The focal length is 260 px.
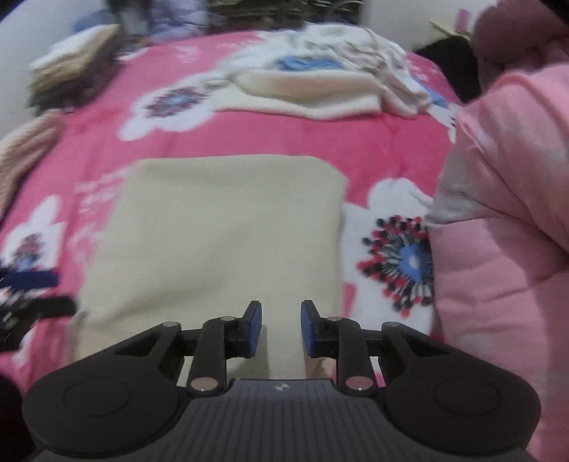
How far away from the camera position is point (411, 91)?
373 mm

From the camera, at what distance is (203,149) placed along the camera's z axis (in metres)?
0.34

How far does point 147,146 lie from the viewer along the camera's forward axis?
351mm

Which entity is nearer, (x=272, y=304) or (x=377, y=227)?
(x=272, y=304)

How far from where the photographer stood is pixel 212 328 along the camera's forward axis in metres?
0.09

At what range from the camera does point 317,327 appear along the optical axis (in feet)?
0.31

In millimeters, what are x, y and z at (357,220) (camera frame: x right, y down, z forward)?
(82, -27, 283)

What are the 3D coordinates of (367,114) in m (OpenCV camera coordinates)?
(0.140, -0.217, 0.387)

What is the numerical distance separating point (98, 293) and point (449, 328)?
0.992ft

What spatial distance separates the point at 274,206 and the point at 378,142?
23.1 centimetres

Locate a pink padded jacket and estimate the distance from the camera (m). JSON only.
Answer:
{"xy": [505, 220], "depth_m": 0.148}

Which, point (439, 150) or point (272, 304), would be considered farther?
point (439, 150)

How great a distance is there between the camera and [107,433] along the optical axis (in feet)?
0.11

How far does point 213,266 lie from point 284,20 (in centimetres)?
238.2

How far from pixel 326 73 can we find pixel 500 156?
0.30m

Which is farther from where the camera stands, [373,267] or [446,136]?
[446,136]

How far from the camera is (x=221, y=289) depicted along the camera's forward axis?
0.19 m

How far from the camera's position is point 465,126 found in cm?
15.7
